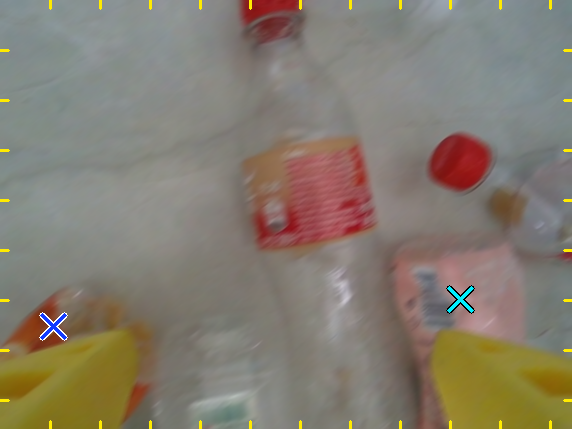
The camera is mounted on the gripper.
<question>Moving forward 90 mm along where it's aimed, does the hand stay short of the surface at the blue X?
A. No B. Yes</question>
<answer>A</answer>
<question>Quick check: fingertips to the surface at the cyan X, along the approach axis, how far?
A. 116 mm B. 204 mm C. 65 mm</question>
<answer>C</answer>
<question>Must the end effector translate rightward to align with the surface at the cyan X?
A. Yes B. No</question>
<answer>A</answer>
